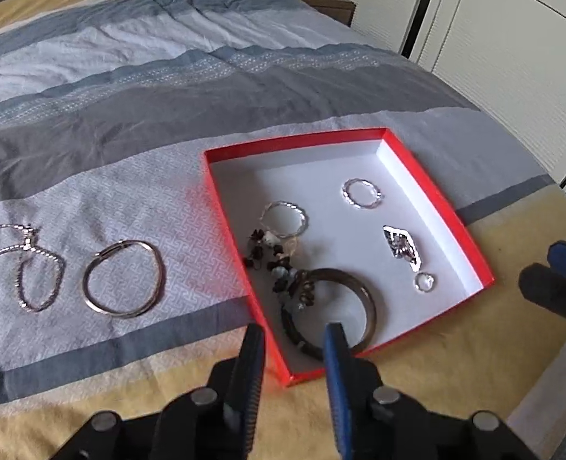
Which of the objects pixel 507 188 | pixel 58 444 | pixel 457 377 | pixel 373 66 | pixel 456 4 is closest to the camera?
pixel 58 444

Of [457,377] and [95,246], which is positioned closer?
[457,377]

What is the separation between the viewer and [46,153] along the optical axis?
1.017ft

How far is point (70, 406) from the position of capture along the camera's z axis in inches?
6.78

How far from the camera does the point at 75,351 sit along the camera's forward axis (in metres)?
0.20

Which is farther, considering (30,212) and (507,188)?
(507,188)

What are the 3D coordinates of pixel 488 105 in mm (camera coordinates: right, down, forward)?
(790, -494, 1051)

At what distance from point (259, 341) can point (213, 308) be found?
14.1 centimetres

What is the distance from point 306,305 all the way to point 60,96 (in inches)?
18.18

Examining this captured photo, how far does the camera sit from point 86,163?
307 mm

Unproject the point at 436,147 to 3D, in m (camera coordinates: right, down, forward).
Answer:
(0.205, -0.113, 0.406)

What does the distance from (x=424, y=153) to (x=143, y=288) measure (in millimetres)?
358

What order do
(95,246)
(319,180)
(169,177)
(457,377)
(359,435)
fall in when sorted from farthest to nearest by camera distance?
(319,180), (169,177), (95,246), (457,377), (359,435)

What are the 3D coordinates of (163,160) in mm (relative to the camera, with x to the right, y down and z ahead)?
(-122, -72, 320)

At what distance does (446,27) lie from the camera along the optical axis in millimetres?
1086

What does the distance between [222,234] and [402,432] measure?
23.7 centimetres

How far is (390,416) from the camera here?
0.07 meters

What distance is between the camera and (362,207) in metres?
0.32

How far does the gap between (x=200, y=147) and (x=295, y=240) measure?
0.15 meters

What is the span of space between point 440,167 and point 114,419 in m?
0.42

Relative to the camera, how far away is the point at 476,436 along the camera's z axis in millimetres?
56

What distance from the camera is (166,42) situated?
0.53m

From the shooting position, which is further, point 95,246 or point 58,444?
point 95,246
